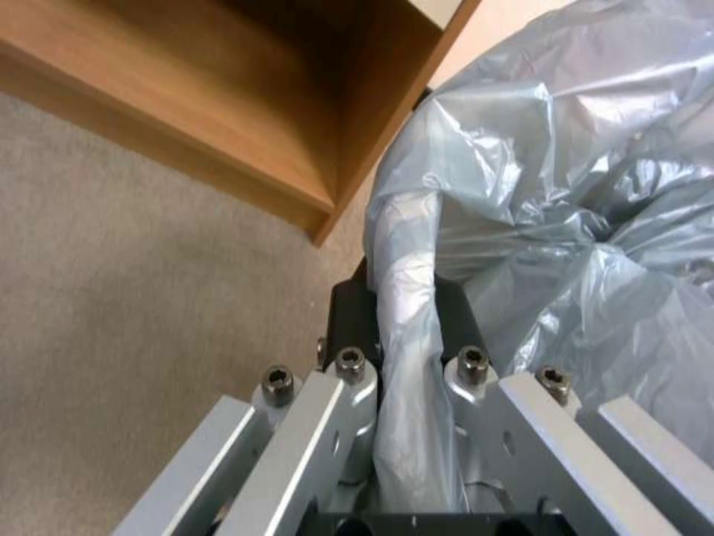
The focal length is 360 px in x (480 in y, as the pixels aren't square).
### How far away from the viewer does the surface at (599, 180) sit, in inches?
5.6 inches

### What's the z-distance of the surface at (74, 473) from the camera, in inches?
11.8 inches

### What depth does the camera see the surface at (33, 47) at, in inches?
13.2 inches

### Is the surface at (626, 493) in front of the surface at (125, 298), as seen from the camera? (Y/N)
Y

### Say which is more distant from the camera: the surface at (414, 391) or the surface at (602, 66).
The surface at (602, 66)

